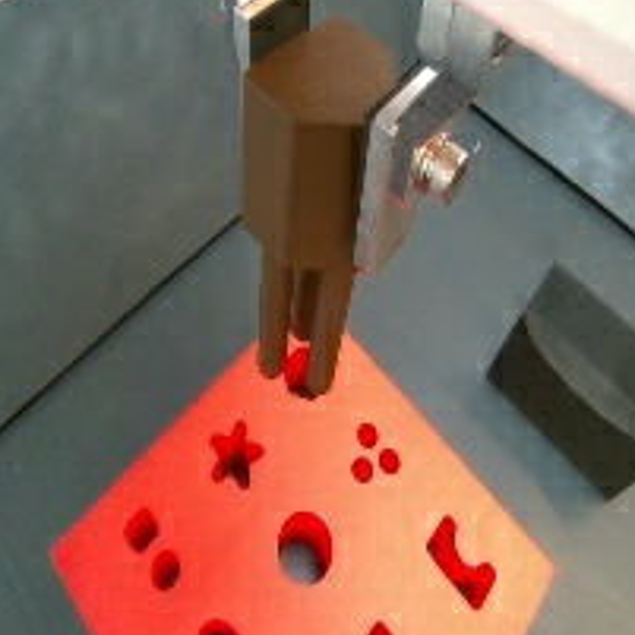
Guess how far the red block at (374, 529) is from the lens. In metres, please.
Roughly 0.33 m.
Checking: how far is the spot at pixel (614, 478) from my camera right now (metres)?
Roughly 0.40 m.
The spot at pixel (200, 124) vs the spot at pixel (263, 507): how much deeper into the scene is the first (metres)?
Roughly 0.13 m.
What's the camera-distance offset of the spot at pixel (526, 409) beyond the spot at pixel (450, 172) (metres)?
Roughly 0.32 m.
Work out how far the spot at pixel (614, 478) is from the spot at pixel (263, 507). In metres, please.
Roughly 0.27 m.
